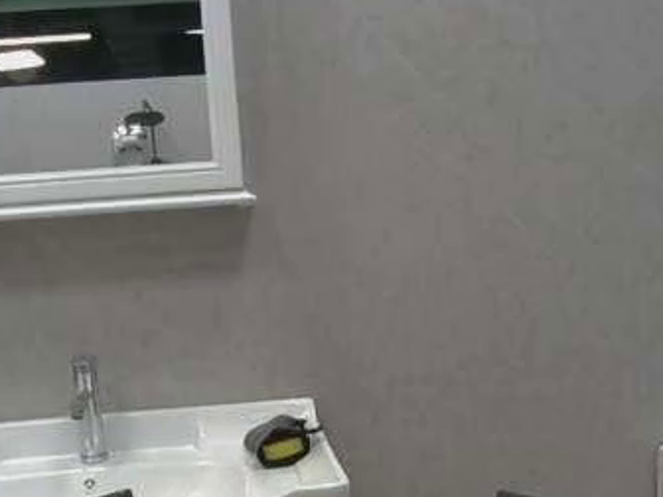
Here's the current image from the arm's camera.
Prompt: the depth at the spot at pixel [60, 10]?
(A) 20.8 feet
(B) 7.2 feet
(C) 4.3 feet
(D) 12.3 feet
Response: C

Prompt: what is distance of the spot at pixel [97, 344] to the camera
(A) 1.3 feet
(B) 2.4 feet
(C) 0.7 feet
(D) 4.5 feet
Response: D

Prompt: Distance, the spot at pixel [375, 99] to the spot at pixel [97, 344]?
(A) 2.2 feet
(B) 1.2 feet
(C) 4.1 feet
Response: A

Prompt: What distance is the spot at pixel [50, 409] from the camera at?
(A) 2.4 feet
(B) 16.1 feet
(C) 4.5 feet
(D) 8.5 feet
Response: C

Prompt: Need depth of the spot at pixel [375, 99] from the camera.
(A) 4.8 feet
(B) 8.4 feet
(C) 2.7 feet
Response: A

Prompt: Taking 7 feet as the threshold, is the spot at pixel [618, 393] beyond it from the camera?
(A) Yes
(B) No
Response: B

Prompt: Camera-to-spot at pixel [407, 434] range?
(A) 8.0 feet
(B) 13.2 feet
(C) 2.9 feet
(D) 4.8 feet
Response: D

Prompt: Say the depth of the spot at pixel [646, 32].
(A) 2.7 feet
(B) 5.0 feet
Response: B

